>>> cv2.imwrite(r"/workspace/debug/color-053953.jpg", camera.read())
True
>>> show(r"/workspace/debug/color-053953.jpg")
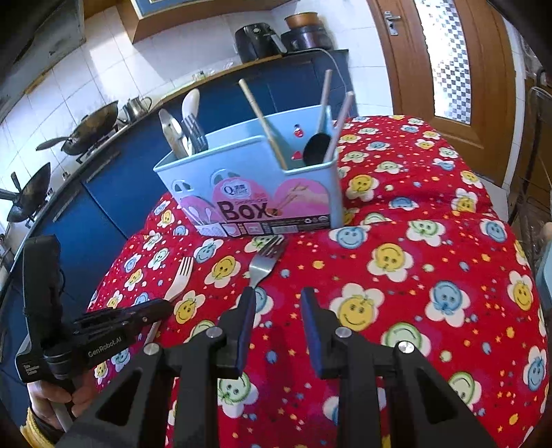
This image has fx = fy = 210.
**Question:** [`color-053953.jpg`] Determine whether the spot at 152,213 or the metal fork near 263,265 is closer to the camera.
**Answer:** metal fork near 263,265

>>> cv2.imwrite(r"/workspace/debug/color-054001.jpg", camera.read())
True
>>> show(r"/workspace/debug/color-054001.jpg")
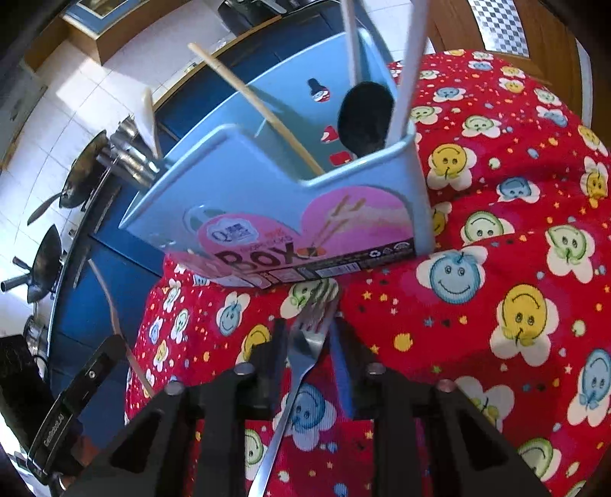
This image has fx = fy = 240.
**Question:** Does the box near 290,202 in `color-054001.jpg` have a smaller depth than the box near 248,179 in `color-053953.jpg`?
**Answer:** Yes

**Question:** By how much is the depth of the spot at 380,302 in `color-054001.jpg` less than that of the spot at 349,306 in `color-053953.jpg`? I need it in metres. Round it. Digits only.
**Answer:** 0.03

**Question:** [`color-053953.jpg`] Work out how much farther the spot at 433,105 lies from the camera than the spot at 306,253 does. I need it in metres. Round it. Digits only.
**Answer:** 0.64

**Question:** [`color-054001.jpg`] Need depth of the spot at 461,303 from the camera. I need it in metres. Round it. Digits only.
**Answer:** 0.09

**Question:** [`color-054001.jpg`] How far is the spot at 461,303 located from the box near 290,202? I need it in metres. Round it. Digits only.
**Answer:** 0.09

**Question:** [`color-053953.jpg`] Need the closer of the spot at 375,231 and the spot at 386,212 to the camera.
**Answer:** spot at 375,231

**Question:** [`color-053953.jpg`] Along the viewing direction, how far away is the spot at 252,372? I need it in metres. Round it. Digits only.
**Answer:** 0.13

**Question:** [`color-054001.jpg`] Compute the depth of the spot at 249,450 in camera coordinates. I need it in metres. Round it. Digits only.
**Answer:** 0.11

